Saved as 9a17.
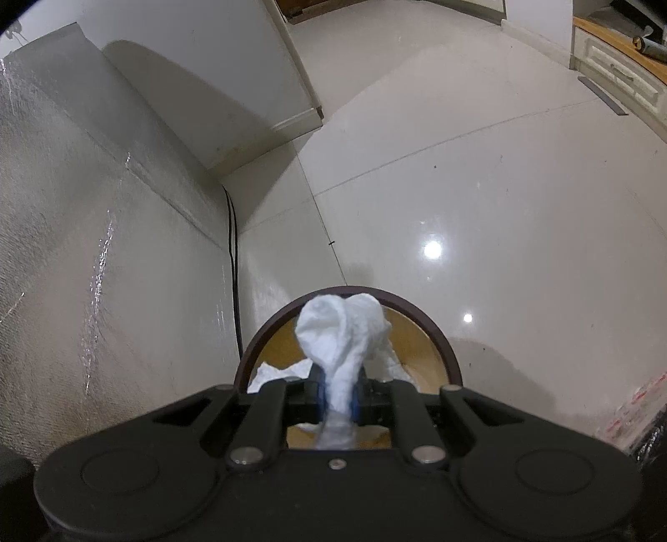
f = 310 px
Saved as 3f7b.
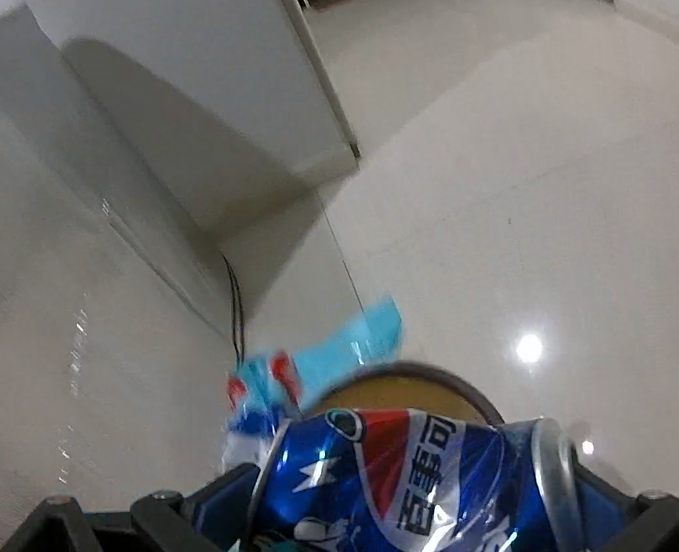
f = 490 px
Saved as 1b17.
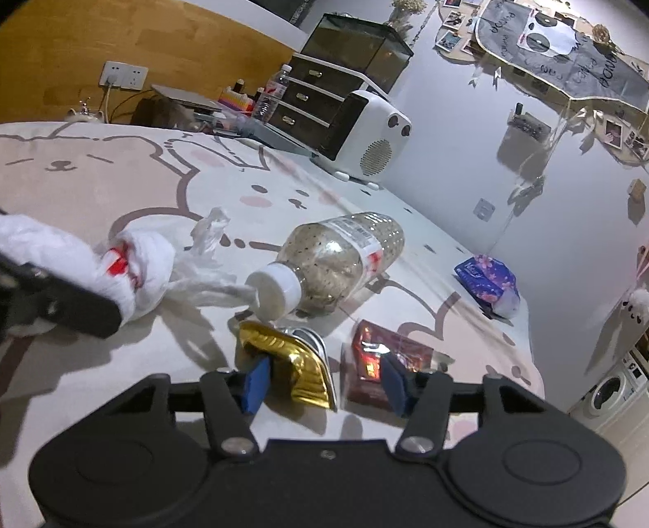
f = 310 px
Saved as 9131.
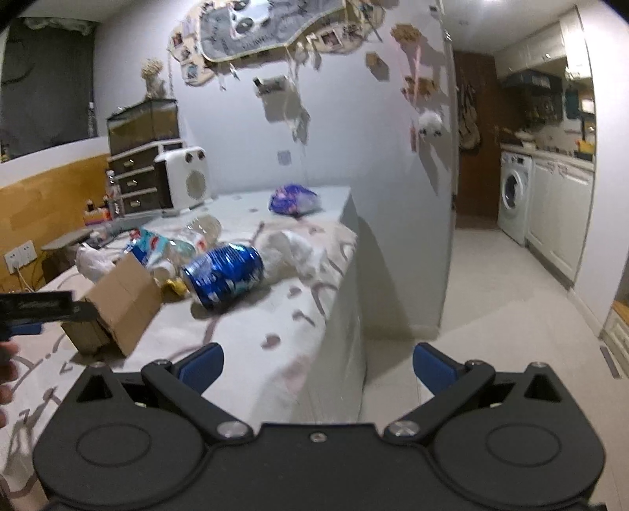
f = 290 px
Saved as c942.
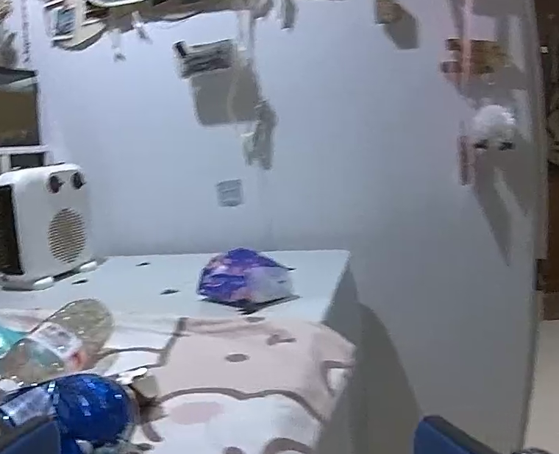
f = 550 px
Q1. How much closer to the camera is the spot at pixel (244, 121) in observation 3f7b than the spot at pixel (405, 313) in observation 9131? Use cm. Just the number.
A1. 30.8

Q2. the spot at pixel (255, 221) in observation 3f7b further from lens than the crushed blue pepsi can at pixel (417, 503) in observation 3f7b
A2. Yes.

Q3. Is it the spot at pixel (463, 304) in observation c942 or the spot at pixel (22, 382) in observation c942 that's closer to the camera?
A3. spot at pixel (22, 382) in observation c942

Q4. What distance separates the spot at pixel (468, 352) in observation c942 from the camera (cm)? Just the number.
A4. 114.2

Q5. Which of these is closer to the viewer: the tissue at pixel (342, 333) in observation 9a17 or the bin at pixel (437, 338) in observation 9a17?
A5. tissue

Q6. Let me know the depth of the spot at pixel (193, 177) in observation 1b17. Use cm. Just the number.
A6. 34.0

